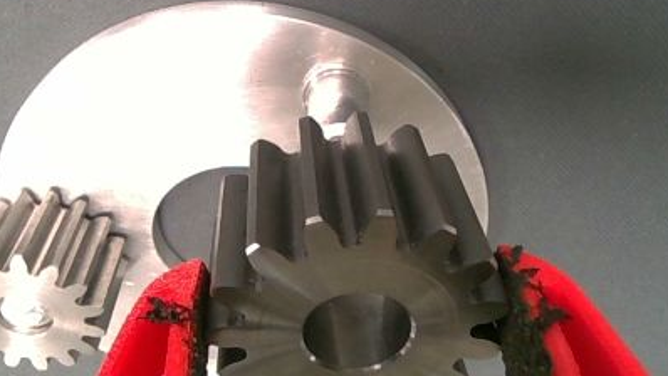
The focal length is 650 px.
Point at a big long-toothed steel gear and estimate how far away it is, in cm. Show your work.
Position in the image: (353, 281)
Edges: (213, 269), (494, 269)
Size in pixels = 494 - 213 = 281 px
True size ≈ 3.7 cm
Depth = focal length × true size / size in pixels = 650 × 3.7 / 281 = 8.6 cm
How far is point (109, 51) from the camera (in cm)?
15.4
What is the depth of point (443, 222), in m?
0.081
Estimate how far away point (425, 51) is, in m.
0.160
